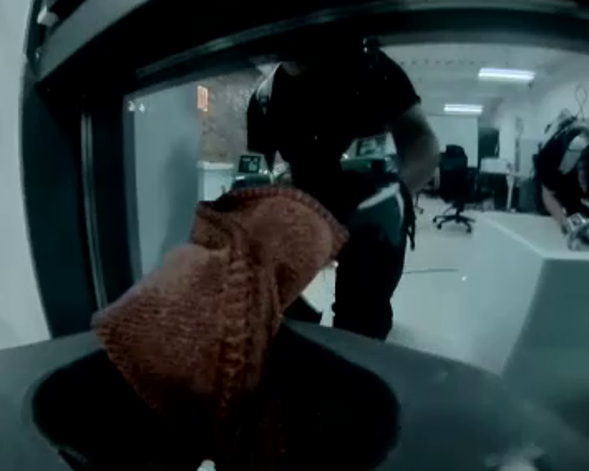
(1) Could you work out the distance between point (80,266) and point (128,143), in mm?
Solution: 256 millimetres.
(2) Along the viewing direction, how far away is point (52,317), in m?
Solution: 0.301 metres.
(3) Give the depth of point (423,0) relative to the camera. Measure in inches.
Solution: 5.6 inches.
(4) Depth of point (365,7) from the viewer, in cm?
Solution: 15.5 centimetres.
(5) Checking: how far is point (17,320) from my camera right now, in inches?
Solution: 10.4 inches.
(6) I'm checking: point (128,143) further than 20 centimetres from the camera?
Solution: Yes.
